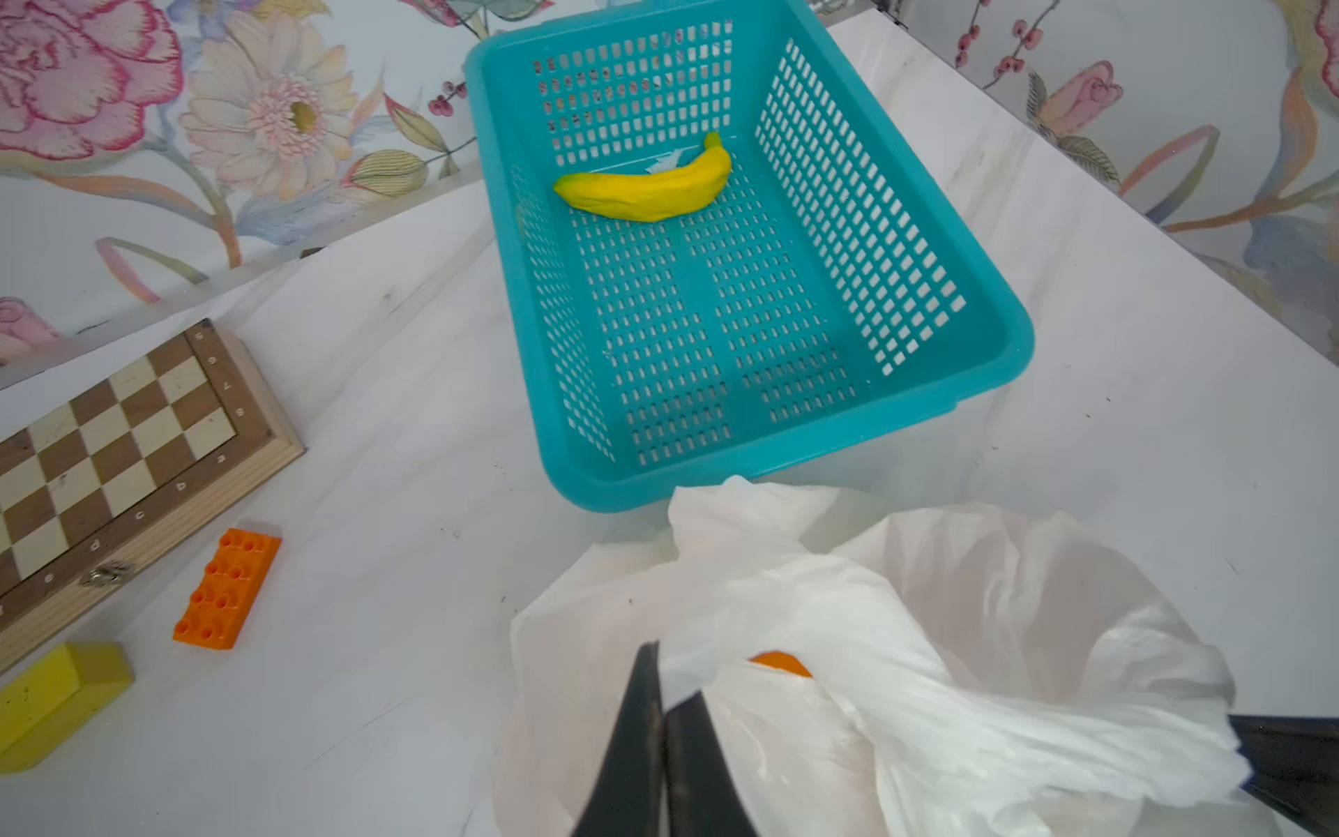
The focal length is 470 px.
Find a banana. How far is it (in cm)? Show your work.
Location: (646, 190)
Opposite edges: (578, 209), (732, 163)
Size in pixels = √((732 − 578)² + (209 − 163)²) = 161 px
Actual size ≈ 13.7 cm
Depth = focal length × actual size / size in pixels = 470 × 13.7 / 161 = 40.0 cm
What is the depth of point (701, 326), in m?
0.371
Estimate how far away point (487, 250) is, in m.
0.406
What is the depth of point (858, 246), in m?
0.340
